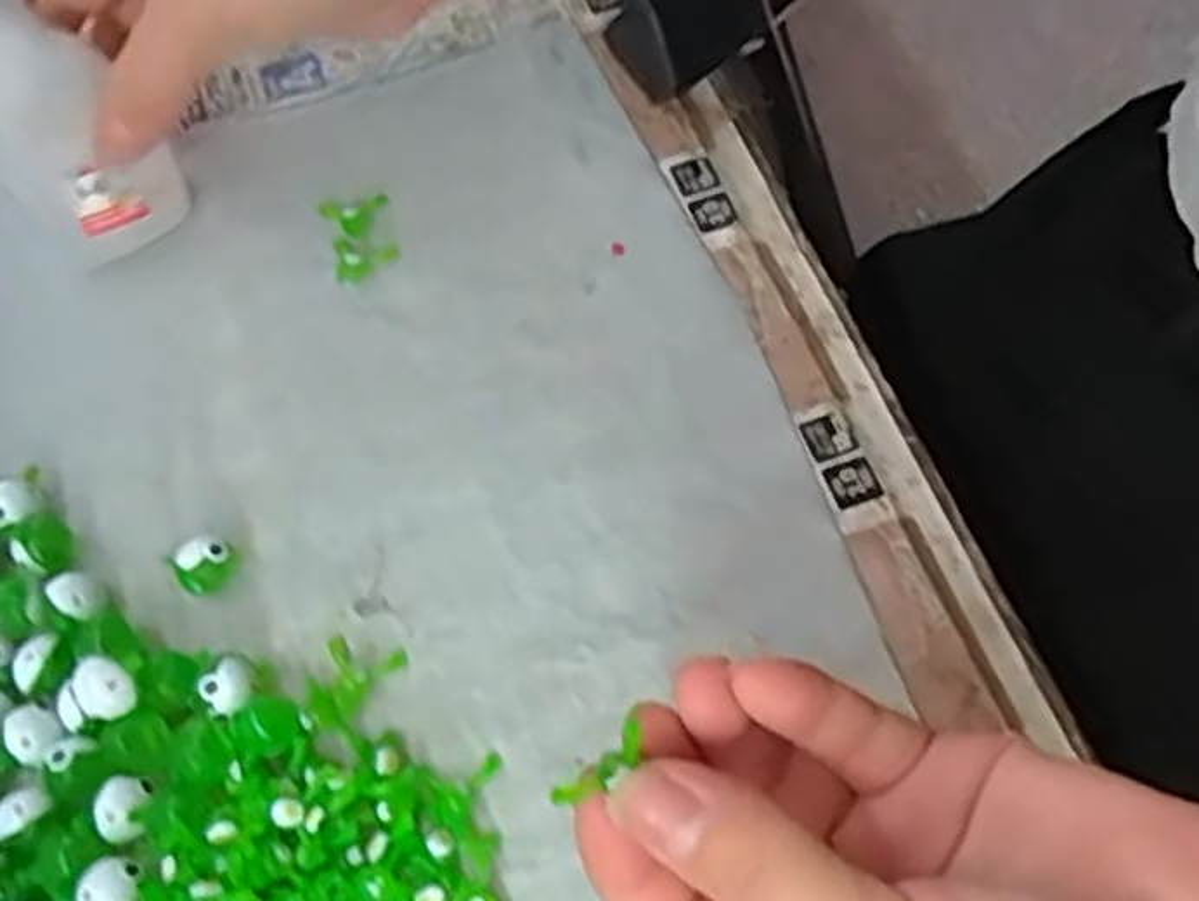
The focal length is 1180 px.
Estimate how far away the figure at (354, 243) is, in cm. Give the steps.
Endpoints: (339, 202), (358, 283)
Actual span ≈ 2.5 cm
Apparent span = √((358 − 339)² + (283 − 202)²) = 83 px
Distance from the camera = focal length × actual span ÷ apparent span = 1180 × 2.5 ÷ 83 = 35.5 cm
